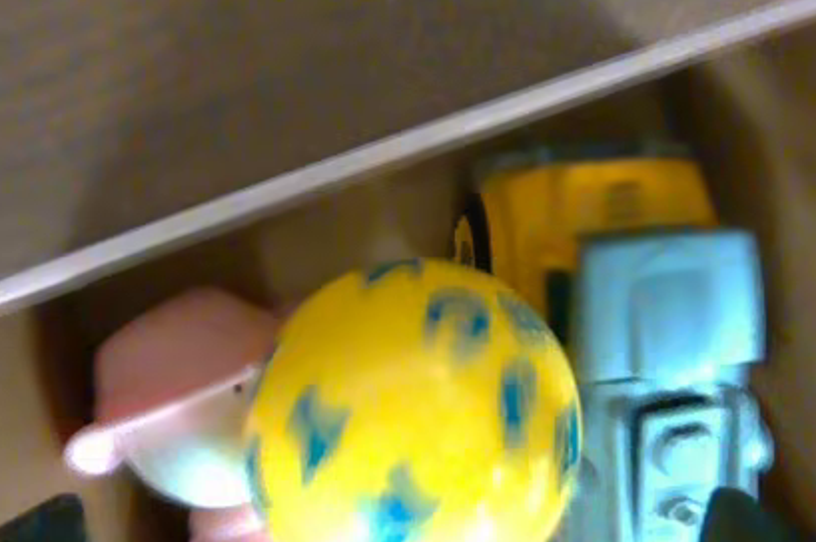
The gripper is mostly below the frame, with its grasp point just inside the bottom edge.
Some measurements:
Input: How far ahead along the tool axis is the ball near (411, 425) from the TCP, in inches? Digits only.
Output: 0.3
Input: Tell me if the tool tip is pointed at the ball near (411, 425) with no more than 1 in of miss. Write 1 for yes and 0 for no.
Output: 1
